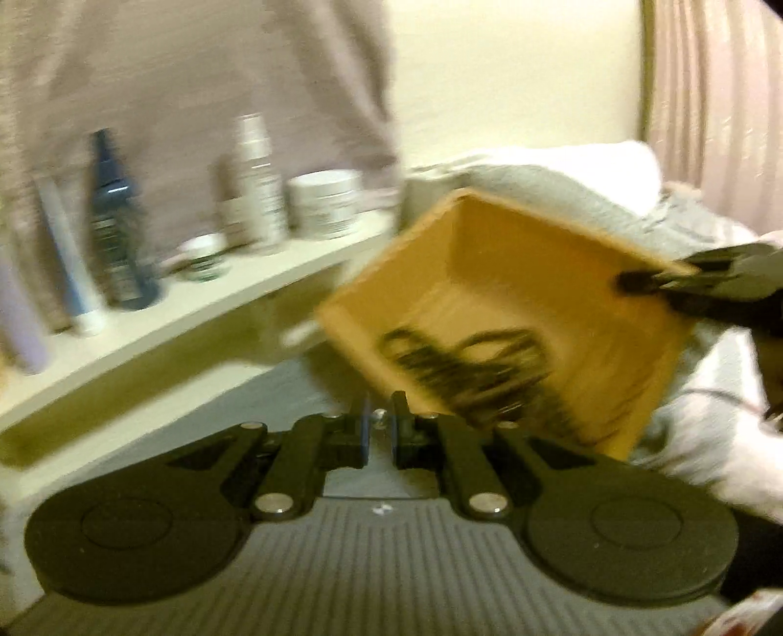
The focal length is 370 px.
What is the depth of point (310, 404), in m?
0.296
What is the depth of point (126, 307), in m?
0.257
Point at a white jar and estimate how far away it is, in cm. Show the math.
Pixel: (324, 199)
Opposite edges: (293, 209), (359, 199)
Apparent size = √((359 - 293)² + (209 - 199)²) = 67 px
True size ≈ 6.5 cm
Depth = focal length × true size / apparent size = 370 × 6.5 / 67 = 35.9 cm
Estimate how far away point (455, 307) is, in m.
0.358
